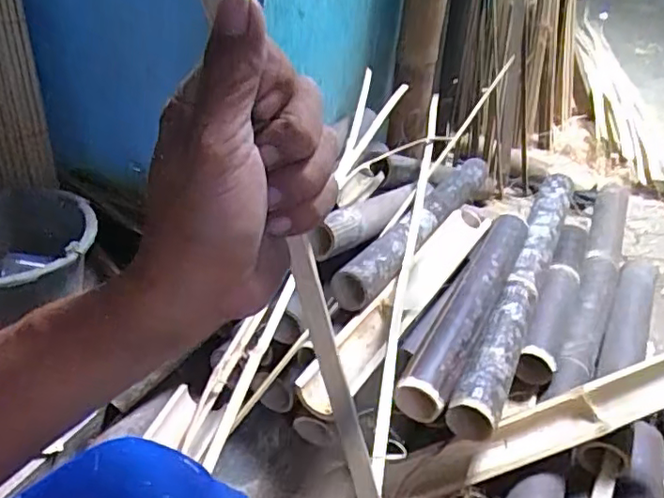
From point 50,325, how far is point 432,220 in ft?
2.61

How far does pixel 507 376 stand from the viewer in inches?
31.27

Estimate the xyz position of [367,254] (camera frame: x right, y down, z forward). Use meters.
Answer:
(0.050, 0.007, 0.866)

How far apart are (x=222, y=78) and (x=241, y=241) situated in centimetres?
6.9

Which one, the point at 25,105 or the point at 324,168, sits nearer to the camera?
the point at 324,168

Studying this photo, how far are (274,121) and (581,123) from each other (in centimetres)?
179.4

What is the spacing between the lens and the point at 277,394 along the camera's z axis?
871 millimetres

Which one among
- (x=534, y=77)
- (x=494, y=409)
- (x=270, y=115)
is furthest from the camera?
(x=534, y=77)

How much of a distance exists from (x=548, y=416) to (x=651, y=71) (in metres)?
2.26

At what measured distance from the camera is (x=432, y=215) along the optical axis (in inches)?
40.07

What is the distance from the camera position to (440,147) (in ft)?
3.88

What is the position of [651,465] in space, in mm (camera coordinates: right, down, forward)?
(429, 292, 840)

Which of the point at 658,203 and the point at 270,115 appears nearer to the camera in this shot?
the point at 270,115

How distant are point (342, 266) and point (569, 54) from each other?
1465 millimetres

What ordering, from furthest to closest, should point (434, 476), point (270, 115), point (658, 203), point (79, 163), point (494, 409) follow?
1. point (658, 203)
2. point (79, 163)
3. point (434, 476)
4. point (494, 409)
5. point (270, 115)

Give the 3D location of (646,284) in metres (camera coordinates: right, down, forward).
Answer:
(0.531, 0.059, 1.053)

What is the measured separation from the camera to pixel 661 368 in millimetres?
795

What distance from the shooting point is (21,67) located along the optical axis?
1001mm

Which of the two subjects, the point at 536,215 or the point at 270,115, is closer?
the point at 270,115

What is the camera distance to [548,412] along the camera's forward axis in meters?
0.80

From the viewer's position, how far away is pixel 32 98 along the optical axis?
1029 millimetres

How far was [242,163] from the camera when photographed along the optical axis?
9.39 inches

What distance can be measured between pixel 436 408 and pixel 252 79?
1.812ft
